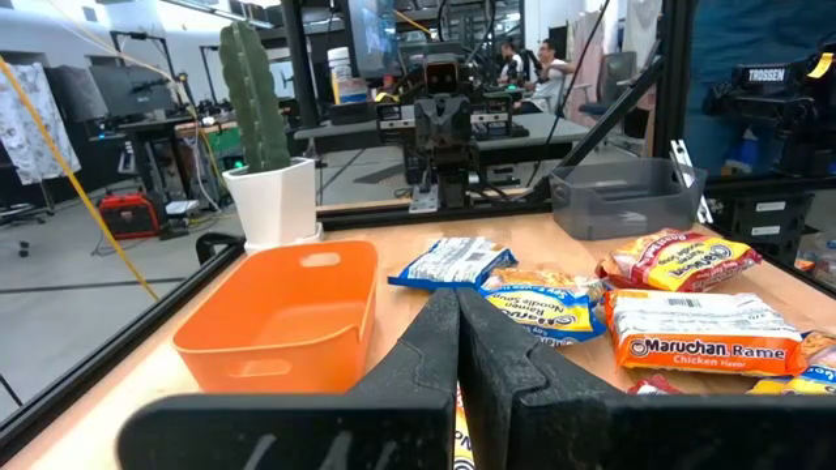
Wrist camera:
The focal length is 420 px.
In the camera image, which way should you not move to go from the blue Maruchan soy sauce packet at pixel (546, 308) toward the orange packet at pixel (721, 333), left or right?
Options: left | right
left
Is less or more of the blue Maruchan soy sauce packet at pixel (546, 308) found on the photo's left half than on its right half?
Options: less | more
less
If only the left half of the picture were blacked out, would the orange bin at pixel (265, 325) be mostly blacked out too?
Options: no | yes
yes
